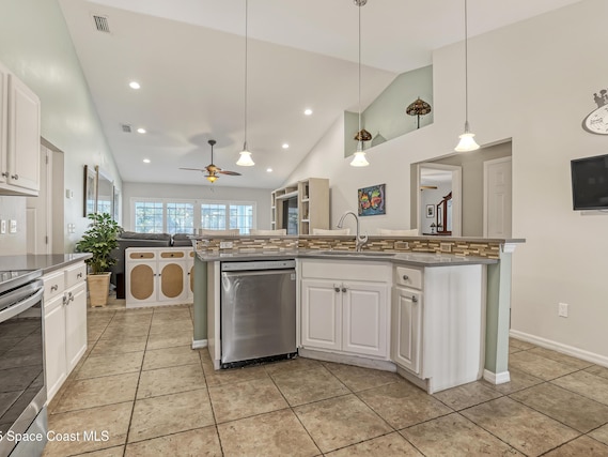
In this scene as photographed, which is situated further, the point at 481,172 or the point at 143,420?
the point at 481,172

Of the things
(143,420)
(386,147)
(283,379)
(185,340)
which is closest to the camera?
(143,420)

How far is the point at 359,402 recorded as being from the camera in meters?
1.96

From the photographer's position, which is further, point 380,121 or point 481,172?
point 380,121

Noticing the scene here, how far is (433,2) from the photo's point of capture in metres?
3.07

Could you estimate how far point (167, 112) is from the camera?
18.5 ft

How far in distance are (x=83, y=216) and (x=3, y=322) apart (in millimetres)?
4033

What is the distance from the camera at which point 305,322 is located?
8.54 ft

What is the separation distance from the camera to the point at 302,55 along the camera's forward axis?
4628mm

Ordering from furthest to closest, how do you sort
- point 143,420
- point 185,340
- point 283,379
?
1. point 185,340
2. point 283,379
3. point 143,420

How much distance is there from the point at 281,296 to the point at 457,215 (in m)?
3.16

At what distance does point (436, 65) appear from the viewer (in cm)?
411

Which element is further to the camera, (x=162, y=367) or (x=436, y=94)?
(x=436, y=94)

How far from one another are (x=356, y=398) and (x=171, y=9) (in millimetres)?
4308

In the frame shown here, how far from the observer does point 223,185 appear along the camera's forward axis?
9764 millimetres

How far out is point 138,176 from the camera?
8.65 meters

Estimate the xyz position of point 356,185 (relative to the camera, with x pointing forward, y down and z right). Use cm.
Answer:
(576, -79, 96)

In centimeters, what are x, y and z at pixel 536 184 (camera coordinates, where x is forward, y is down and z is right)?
(298, -42, 221)

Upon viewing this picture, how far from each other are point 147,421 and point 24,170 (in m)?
1.86

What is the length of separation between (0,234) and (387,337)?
2.96 metres

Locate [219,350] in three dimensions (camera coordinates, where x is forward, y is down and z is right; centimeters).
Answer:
(242, 93, -65)

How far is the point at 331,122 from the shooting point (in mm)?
6464

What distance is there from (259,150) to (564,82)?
5.65 meters
